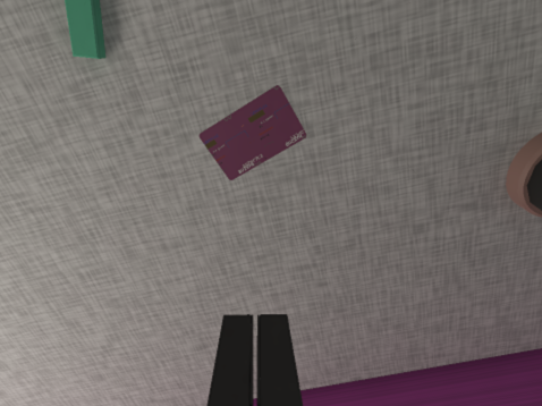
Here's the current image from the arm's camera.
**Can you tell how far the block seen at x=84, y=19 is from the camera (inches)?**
Close to 9.7 inches.

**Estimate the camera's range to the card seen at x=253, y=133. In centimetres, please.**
Depth: 30.4 centimetres.

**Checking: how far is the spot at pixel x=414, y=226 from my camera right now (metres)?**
It's 0.354 metres away.

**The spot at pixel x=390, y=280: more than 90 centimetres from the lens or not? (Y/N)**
N.

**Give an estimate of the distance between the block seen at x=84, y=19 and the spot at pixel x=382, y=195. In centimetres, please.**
~29.8 centimetres

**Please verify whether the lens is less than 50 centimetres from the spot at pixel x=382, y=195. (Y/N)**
Y.

